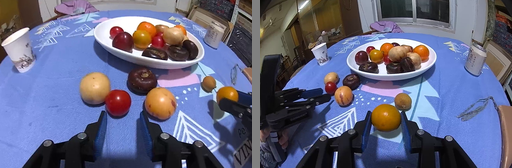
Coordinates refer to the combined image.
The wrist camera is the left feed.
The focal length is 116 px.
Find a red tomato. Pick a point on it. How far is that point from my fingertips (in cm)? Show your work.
Where the fingertips would meet: pixel (122, 116), depth ≈ 13.1 cm
Red tomato: pixel (117, 102), depth ≈ 12.5 cm
Forward = object depth − fingertip depth = 12.5 − 13.1 = -0.6 cm
Right of the fingertips ≈ -0.5 cm
Down from the fingertips ≈ -1.6 cm
Total distance = √(forward² + right² + down²) = √((-0.6)² + (-0.5)² + (-1.6)²) = 1.8 cm
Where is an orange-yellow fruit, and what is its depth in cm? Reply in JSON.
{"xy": [160, 103], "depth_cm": 12.2}
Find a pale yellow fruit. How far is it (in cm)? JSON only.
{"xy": [94, 87], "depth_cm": 13.3}
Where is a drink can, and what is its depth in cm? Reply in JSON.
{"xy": [214, 35], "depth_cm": 27.3}
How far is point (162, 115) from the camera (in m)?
0.124
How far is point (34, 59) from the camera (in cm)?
20.4
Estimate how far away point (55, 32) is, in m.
0.321
